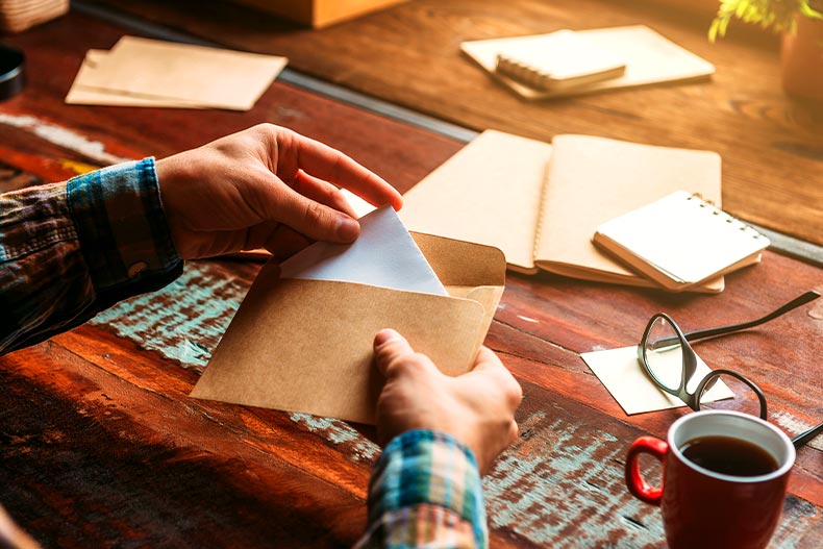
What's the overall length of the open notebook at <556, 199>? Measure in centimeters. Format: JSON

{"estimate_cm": 24.1}

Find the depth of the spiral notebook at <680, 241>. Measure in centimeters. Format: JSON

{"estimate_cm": 91.9}

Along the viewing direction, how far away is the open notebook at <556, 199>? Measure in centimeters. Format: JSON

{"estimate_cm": 98.3}

